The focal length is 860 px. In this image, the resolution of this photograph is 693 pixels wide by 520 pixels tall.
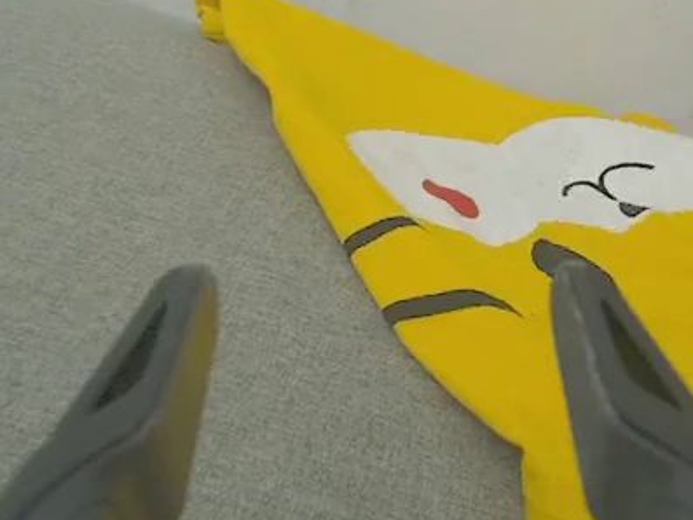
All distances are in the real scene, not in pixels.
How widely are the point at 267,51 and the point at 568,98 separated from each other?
0.803ft

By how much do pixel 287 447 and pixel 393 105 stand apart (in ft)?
0.650

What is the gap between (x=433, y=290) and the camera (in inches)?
9.80

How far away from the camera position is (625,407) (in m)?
0.079

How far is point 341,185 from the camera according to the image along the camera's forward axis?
28.9 cm

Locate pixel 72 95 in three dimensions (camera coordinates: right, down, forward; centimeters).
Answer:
(-10.3, -6.2, 32.5)

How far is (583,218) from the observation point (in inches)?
12.89

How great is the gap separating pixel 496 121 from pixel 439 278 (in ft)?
0.487

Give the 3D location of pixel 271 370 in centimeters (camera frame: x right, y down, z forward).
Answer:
(-1.9, 2.9, 23.0)

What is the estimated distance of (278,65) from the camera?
35.2 cm

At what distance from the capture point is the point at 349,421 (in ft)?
0.730

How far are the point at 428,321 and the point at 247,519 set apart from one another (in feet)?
0.247

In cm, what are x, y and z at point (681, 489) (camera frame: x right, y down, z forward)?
(2.8, 1.9, 7.2)

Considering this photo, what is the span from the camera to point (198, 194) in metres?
0.286

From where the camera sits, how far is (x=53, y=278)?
0.241 meters

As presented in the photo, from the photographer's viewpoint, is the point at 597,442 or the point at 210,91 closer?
the point at 597,442

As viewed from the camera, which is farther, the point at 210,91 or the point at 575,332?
the point at 210,91

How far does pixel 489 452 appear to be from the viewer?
22.4 centimetres

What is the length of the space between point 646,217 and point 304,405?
169 mm

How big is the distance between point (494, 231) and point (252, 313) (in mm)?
101
